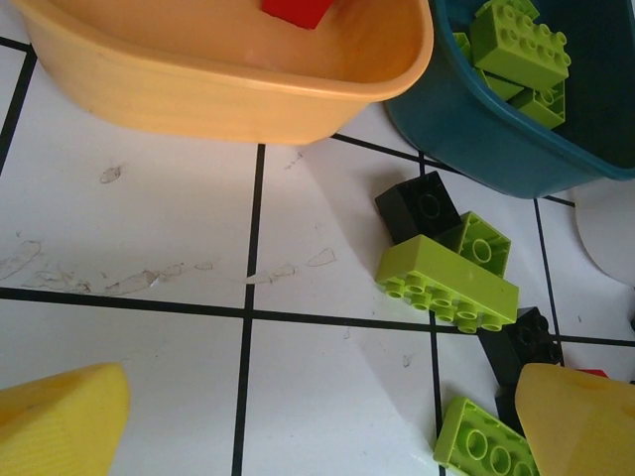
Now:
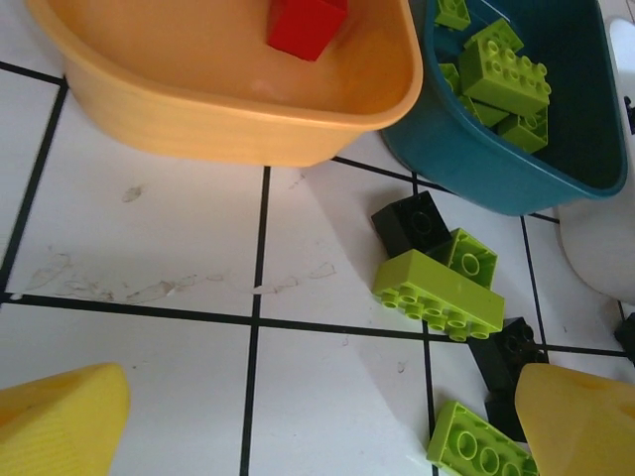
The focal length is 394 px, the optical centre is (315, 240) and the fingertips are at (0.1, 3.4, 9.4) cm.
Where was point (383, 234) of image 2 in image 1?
[387, 218]
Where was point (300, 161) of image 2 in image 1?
[297, 138]
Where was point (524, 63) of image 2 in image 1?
[542, 32]
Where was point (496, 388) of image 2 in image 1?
[507, 382]
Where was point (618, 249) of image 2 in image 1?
out of view
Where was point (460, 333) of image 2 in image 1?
[471, 325]
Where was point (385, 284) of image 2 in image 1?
[390, 272]
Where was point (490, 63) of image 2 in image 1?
[506, 31]
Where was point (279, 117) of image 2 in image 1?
[274, 85]
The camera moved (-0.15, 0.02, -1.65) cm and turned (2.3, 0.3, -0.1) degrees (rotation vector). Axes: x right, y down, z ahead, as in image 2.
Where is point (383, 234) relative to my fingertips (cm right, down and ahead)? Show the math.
In image 1: (387, 218)
Lens distortion: small
With the camera's turn undone = (387, 218) rotated by (-2.3, -0.3, 0.1) degrees = (385, 234)
Parallax in x = 385 - 383 = 2 px, too small to triangulate
Depth by eye: about 22.2 cm
Right of the camera = (x - centre x) * depth / focal length = (383 - 315) * 22.2 / 394 = 3.8 cm
Down from the camera = (y - centre y) * depth / focal length = (234 - 240) * 22.2 / 394 = -0.3 cm
Offset = (right, down, depth) - fingertips = (3.8, -0.3, 22.2) - (0.1, 3.4, 9.4) = (3.7, -3.7, 12.8) cm
Between the fingers? no
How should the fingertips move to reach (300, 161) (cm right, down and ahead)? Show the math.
In image 1: (297, 138)
Lens distortion: small
With the camera's turn undone = (297, 138) rotated by (-2.3, -0.3, 0.1) degrees = (295, 155)
Parallax in y = 155 - 161 = -6 px, too small to triangulate
Depth by eye: about 20.1 cm
Right of the camera = (x - centre x) * depth / focal length = (300 - 315) * 20.1 / 394 = -0.8 cm
Down from the camera = (y - centre y) * depth / focal length = (161 - 240) * 20.1 / 394 = -4.0 cm
Offset = (right, down, depth) - fingertips = (-0.8, -4.0, 20.1) - (0.1, 3.4, 9.4) = (-0.9, -7.4, 10.7) cm
Between the fingers? no
